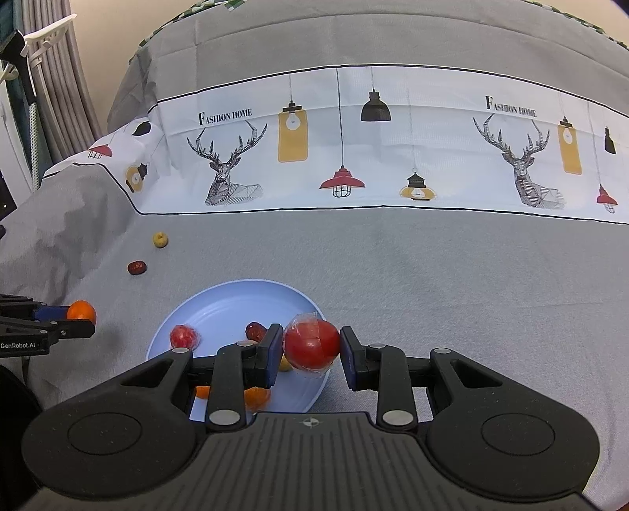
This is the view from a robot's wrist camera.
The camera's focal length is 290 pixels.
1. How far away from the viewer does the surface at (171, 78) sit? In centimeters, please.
The surface at (171, 78) is at a depth of 53.1 cm.
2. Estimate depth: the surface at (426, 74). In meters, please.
The z-distance from the camera to the surface at (426, 74) is 0.459 m.
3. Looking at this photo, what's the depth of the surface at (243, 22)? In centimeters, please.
Measured from the camera, the surface at (243, 22) is 47.0 cm away.
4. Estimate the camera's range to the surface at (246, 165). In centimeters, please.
Measured from the camera, the surface at (246, 165) is 57.7 cm away.
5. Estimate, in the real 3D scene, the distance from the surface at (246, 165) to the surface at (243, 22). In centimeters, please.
Going straight from the surface at (246, 165) to the surface at (243, 22) covers 34.2 cm.
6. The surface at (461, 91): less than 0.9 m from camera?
Yep
